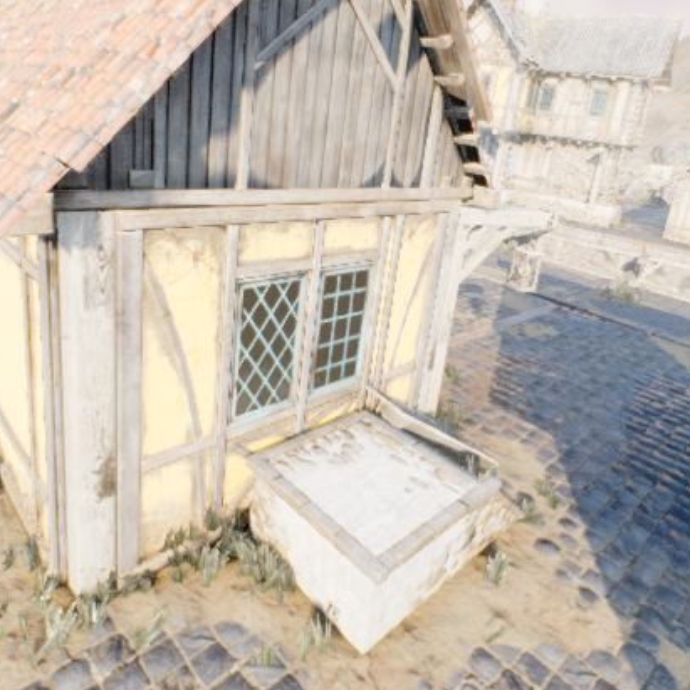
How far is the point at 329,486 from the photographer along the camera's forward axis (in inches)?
188

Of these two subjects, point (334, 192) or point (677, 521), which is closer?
point (334, 192)

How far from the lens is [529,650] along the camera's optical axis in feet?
14.6

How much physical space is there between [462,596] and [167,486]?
262cm

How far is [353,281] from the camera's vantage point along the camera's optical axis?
5.14m

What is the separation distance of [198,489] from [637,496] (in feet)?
15.9

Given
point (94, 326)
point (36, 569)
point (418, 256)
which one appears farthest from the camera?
point (418, 256)

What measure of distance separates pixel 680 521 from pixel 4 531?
6634 millimetres

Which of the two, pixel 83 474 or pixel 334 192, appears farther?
pixel 334 192

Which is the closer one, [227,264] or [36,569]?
[227,264]

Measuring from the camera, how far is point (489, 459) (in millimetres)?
6446

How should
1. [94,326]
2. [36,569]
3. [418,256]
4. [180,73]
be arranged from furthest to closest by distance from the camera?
1. [418,256]
2. [36,569]
3. [94,326]
4. [180,73]

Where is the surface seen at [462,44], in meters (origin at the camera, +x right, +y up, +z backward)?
(1.05, 2.70, -4.44)

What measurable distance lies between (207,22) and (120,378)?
239cm

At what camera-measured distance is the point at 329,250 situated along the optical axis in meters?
4.78

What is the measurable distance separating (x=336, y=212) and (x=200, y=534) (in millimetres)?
3029

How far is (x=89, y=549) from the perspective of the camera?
14.0ft

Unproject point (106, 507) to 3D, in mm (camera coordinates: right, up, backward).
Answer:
(-1744, -1154, -4234)

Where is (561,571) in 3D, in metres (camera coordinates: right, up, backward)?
(1.99, -2.03, -5.21)

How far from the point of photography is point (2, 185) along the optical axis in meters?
2.86

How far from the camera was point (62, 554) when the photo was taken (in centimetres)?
444

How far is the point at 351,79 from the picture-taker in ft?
13.9

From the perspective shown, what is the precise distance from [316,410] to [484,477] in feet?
5.57
